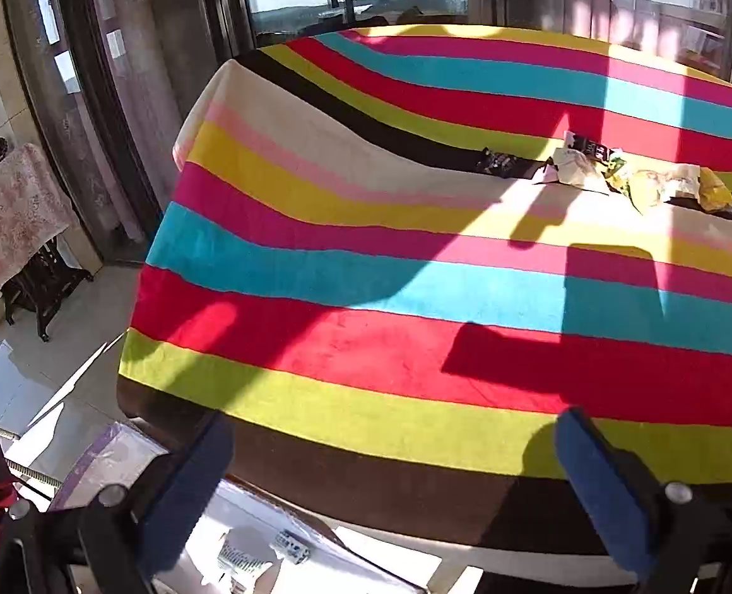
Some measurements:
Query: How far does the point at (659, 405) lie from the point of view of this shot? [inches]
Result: 7.8 inches
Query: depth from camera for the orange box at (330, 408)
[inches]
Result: no orange box visible
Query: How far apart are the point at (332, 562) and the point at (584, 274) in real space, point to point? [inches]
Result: 13.3 inches
